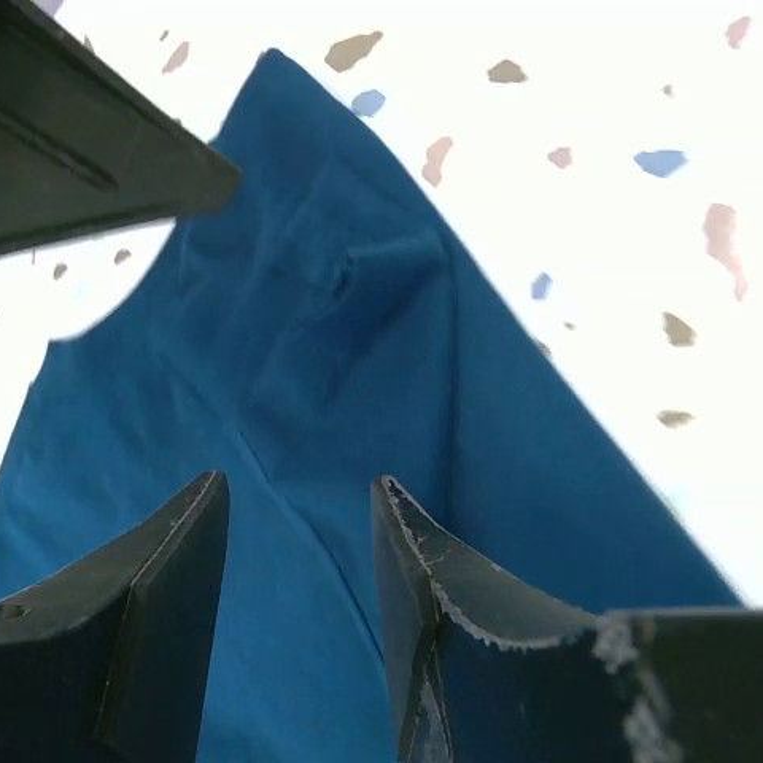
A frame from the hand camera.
How far must you still advance to be level with the navy cloth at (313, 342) in millimeters?
86
